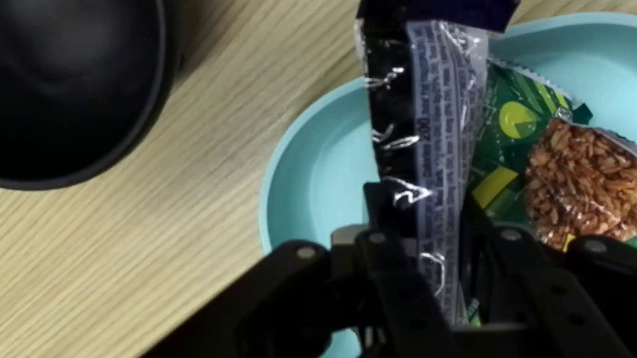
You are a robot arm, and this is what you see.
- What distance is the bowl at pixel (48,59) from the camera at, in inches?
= 8
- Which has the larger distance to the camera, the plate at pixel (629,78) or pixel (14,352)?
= pixel (14,352)
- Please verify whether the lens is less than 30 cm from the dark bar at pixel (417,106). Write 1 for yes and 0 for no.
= 1
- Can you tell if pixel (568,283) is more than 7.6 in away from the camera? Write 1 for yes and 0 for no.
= 0
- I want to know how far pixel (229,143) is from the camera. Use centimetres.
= 23
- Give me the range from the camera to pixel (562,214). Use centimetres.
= 17
